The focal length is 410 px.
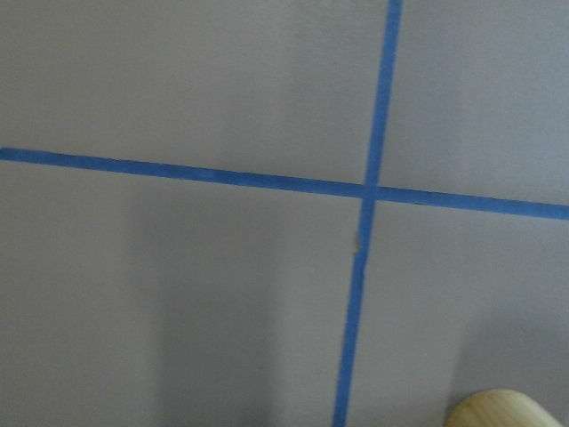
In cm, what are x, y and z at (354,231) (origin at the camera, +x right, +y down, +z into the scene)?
(5.0, 1.4, 30.1)

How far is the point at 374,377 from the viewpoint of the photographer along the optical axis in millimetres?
303

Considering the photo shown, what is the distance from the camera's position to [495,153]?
11.53 inches

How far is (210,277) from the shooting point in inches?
12.14

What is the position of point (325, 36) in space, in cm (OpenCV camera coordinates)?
(2.9, -12.7, 29.7)

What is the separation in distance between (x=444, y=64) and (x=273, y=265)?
0.624 ft

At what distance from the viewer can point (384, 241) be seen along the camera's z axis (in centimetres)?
30.0

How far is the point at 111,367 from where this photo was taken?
0.32 metres

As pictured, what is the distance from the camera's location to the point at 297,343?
306 mm

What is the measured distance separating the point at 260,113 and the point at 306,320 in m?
0.16

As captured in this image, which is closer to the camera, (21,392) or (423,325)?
(423,325)

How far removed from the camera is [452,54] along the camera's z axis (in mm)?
292

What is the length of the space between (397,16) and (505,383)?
0.906 ft

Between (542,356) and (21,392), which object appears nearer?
(542,356)

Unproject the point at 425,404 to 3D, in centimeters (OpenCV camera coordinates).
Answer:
(10.3, 14.1, 30.2)

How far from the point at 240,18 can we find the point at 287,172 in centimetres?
11.8

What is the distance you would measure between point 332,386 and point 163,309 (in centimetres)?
13.9

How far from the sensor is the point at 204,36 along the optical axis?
302 millimetres

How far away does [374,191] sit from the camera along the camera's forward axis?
299 millimetres

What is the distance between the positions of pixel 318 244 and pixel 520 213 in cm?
14.5
